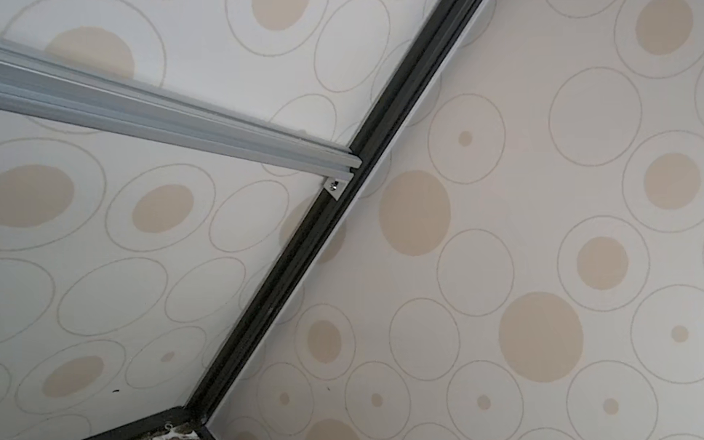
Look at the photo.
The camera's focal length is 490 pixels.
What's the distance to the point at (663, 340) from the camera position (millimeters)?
The point at (663, 340) sits about 470 mm away.

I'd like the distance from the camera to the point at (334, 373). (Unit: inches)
28.1 in from the camera.

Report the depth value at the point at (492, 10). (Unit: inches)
The point at (492, 10) sits about 23.8 in away.

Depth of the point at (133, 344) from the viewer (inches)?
The depth is 25.8 in.

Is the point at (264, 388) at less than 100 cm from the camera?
Yes.

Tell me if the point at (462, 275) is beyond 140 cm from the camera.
No.

